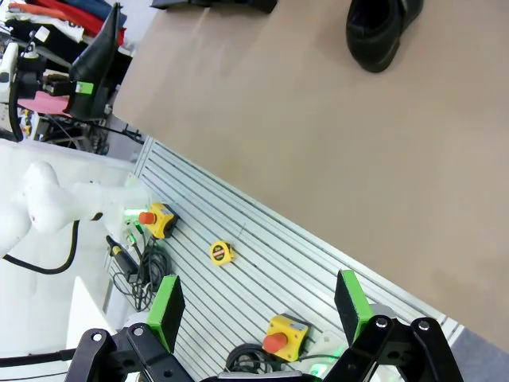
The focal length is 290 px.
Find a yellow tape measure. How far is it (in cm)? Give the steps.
Position in the image: (221, 253)
Opposite edges: (216, 241), (226, 263)
Size in the image = sqrt((226 - 216)^2 + (263 - 241)^2) = 24 px
True size ≈ 6.0 cm
Depth = focal length * true size / size in the image = 290 * 6.0 / 24 = 72.5 cm
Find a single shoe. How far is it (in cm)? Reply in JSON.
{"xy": [382, 29], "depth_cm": 32.9}
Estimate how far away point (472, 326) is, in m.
0.29
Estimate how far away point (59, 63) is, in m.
1.28
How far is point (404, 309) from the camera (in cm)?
46.9
